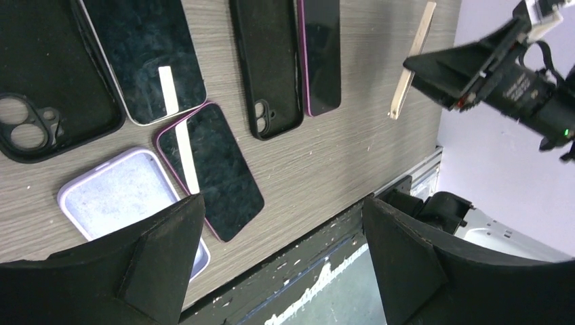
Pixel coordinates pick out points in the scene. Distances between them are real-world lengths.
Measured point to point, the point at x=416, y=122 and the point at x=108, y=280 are 26.6in apart.
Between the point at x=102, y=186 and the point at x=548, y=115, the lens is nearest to the point at x=102, y=186.
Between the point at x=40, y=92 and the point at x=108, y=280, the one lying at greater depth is the point at x=40, y=92.
